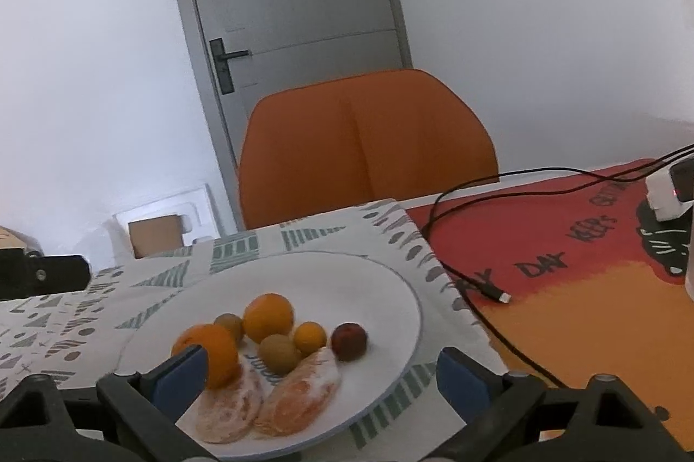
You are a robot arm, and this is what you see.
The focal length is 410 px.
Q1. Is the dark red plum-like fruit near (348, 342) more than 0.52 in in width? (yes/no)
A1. yes

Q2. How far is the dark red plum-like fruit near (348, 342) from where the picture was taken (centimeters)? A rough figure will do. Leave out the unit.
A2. 26

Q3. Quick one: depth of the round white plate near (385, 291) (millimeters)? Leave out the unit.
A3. 280

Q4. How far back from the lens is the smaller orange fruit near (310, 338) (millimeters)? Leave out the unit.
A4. 264

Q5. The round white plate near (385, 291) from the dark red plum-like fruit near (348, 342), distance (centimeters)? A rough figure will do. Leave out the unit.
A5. 5

